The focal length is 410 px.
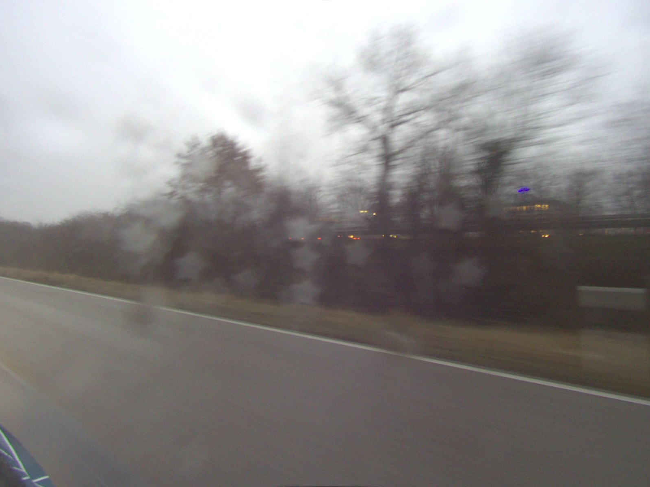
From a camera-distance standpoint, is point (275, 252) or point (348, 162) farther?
point (348, 162)

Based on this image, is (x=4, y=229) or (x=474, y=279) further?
(x=4, y=229)

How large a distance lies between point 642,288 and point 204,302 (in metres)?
10.0

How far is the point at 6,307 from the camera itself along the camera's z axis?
11.2m

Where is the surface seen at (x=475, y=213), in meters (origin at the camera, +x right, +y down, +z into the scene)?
(3.66, -0.71, 9.77)

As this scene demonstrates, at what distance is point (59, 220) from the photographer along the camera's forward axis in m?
44.6

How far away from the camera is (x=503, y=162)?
10.4 m

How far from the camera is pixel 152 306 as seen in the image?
1069cm

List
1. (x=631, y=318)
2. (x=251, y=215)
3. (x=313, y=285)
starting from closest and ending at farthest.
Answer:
(x=631, y=318)
(x=313, y=285)
(x=251, y=215)

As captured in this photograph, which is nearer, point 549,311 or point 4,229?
point 549,311

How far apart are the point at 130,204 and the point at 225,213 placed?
59.5 ft

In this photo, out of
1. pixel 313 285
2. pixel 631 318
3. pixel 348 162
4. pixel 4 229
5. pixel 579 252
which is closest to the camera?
pixel 631 318

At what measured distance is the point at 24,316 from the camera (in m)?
9.62

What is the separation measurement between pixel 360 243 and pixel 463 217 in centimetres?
447

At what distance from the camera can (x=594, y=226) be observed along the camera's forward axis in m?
8.31

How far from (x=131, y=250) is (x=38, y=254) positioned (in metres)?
20.4

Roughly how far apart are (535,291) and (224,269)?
12120 millimetres

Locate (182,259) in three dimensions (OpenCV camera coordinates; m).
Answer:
(-6.57, 0.69, 18.74)

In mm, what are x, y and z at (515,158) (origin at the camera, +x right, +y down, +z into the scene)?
(4913, -2135, 10385)

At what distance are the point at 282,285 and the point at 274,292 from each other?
58cm

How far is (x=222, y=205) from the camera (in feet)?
63.1

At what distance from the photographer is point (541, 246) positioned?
8407mm

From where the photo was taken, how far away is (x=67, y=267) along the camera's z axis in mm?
24981
